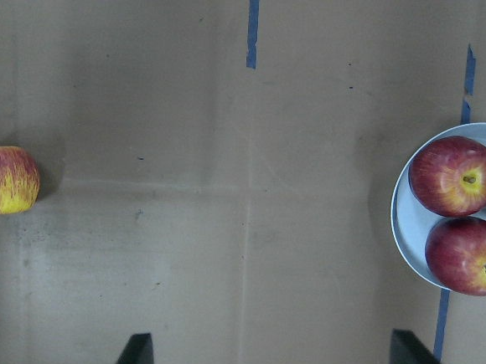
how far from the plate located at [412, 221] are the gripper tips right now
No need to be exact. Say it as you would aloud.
Three hundred nineteen millimetres.
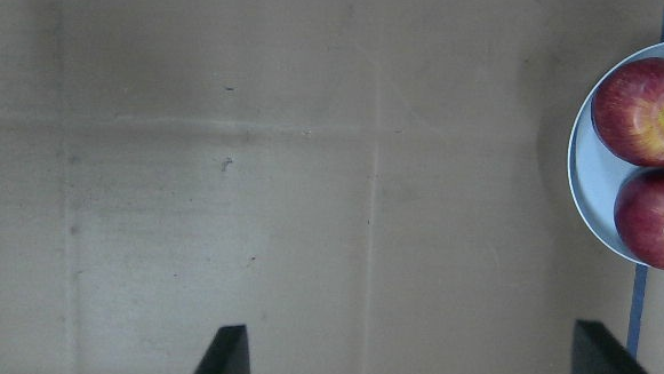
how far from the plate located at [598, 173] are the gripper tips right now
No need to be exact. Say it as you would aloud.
Three hundred twenty-two millimetres.
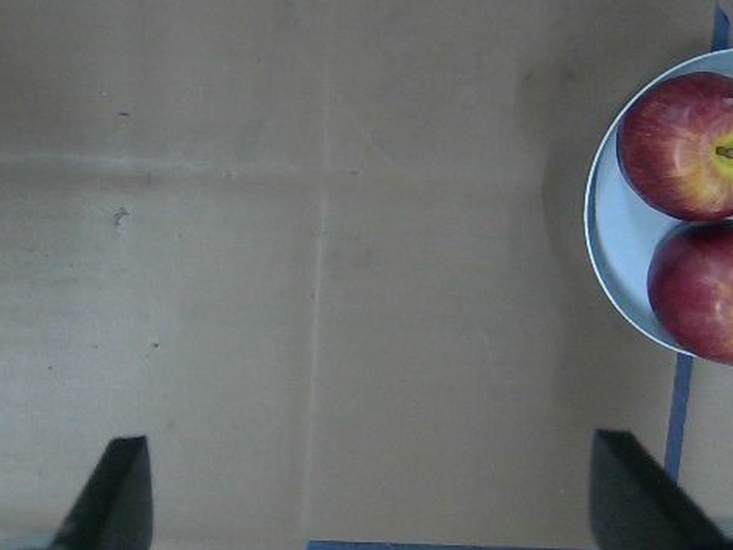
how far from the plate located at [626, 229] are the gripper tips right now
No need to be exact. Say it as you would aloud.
Three hundred twenty-two millimetres.
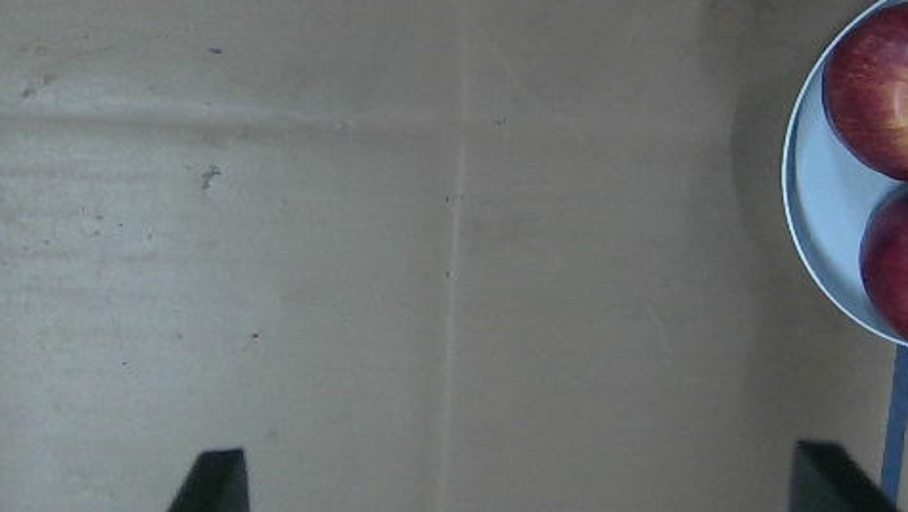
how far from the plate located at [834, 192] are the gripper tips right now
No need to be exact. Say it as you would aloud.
Three hundred twenty-two millimetres.
